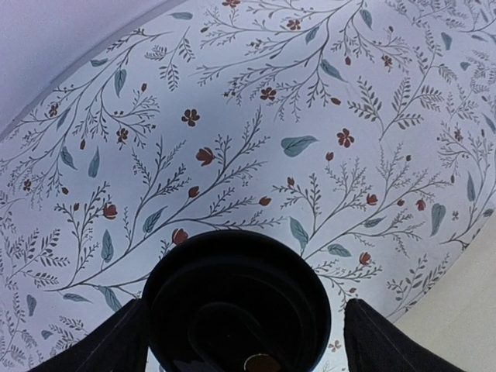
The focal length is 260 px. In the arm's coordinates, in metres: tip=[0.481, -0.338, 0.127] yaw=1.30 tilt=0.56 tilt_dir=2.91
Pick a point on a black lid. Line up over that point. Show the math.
Black lid: pixel (236, 302)
Going straight down, the gripper lands at: (247, 311)
Offset right in the image ≈ -0.004 m
Offset up in the image ≈ 0.003 m
Image right, in the arm's axes = (cos(yaw), sin(yaw)) = (cos(1.30), sin(1.30)) = (0.267, 0.964)
Image up, in the arm's axes = (-sin(yaw), cos(yaw)) = (-0.964, 0.267)
Move = offset right × image right + offset up × image up = -0.004 × (0.267, 0.964) + 0.003 × (-0.964, 0.267) = (-0.004, -0.003) m
New position = tip + move = (0.481, -0.338) + (-0.004, -0.003) = (0.477, -0.341) m
Length of the move = √((-0.004)² + (-0.003)²) = 0.005 m
Lined up before moving (within 0.02 m)? 0.005 < 0.02, so yes
